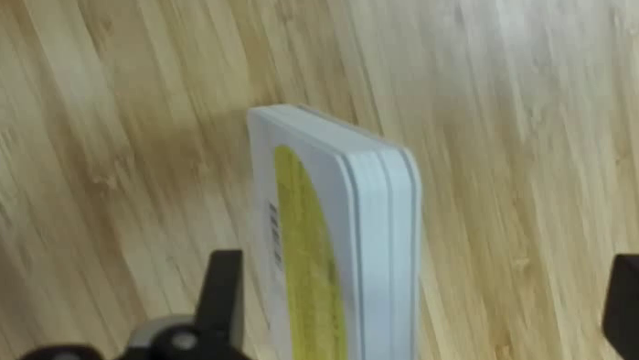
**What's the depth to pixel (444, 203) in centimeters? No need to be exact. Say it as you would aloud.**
Twenty-six centimetres.

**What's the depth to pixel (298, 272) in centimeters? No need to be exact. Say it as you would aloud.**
Nineteen centimetres.

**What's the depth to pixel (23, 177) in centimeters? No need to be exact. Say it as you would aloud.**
Twenty-two centimetres.

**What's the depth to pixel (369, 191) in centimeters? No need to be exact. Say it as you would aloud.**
Fourteen centimetres.

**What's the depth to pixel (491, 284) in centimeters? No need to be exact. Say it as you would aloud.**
Twenty-seven centimetres.

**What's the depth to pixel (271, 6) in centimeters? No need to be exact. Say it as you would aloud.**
Twenty-three centimetres.

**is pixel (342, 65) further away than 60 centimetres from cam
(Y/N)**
N.

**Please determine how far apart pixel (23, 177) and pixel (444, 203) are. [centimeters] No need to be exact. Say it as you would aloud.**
Fifteen centimetres.

